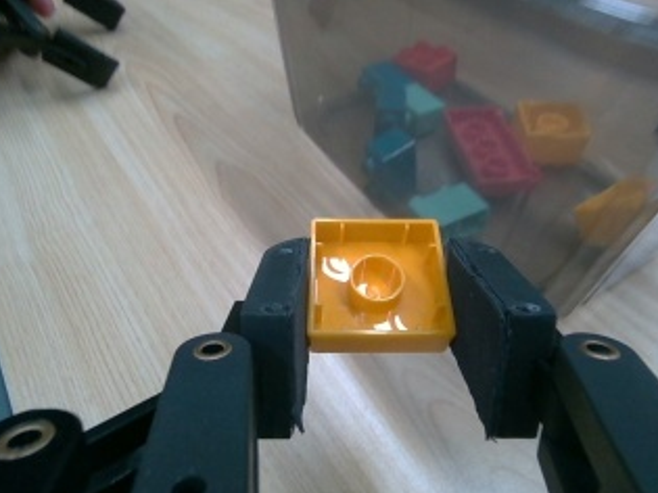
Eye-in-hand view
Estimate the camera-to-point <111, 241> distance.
Roughly 22.4 centimetres from the viewpoint.
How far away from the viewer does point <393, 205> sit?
Looks like 21.6 centimetres.
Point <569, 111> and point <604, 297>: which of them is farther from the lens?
Point <604, 297> is deeper.
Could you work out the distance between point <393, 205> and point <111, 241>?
Just about 13.8 centimetres.
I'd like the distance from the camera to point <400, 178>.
Depth: 20.0 centimetres.
